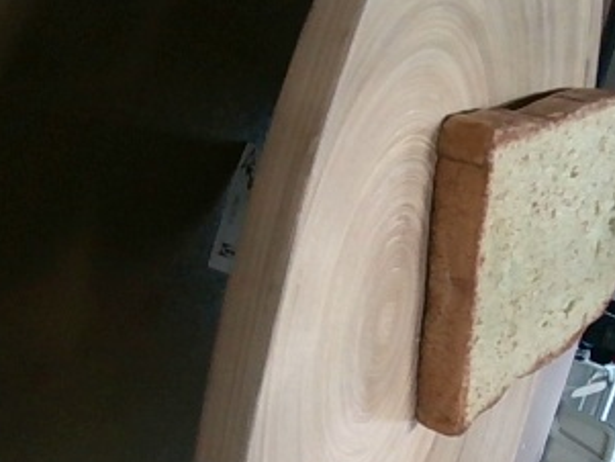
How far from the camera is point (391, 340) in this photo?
0.202 meters

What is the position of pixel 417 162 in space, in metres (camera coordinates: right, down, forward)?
(0.026, -0.016, 0.192)

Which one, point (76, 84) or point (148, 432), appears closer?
point (76, 84)

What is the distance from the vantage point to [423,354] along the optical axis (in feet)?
0.713

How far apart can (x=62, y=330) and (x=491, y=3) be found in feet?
0.434

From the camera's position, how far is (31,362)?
160 mm

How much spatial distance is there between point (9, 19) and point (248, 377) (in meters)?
0.075

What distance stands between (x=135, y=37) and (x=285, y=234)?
0.073m

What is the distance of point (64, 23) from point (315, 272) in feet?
0.217

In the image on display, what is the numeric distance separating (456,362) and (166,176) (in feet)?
0.300

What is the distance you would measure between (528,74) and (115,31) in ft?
0.442

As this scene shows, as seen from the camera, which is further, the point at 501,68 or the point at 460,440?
the point at 460,440

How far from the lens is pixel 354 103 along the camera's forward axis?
0.157 m

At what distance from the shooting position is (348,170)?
0.531ft

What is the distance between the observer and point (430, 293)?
211 millimetres

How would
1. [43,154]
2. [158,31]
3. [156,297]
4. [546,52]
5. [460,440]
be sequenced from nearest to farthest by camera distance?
1. [43,154]
2. [158,31]
3. [156,297]
4. [546,52]
5. [460,440]

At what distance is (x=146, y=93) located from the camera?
17.3cm

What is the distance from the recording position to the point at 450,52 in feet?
0.635

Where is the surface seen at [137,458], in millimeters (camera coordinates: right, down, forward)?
(-45, 61, 205)

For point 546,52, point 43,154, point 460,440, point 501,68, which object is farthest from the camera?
point 460,440

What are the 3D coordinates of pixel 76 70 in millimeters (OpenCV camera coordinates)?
(-44, -30, 153)

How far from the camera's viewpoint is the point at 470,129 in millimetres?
194
